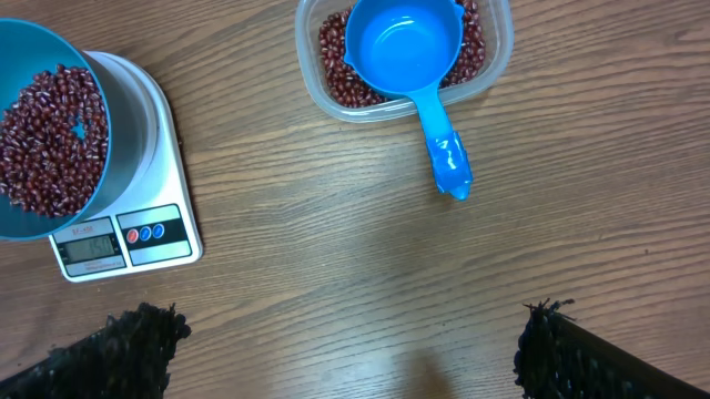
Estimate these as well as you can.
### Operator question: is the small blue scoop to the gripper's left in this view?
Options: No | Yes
No

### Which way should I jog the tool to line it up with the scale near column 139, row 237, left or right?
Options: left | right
left

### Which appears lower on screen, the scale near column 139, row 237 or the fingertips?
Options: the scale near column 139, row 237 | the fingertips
the fingertips

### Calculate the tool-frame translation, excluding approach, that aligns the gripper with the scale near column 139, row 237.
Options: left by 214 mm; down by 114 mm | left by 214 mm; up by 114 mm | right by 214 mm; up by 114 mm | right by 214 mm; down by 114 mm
left by 214 mm; down by 114 mm

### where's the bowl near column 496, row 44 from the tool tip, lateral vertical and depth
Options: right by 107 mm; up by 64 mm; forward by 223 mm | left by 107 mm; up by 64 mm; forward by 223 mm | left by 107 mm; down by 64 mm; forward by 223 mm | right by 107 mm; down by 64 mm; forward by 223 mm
right by 107 mm; up by 64 mm; forward by 223 mm

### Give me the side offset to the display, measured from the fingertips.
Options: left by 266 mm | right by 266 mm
left by 266 mm

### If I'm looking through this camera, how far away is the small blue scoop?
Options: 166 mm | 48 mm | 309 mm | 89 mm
309 mm

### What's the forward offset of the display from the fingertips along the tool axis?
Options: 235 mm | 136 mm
235 mm

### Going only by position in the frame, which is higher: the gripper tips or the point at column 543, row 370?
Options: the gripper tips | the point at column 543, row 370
the gripper tips

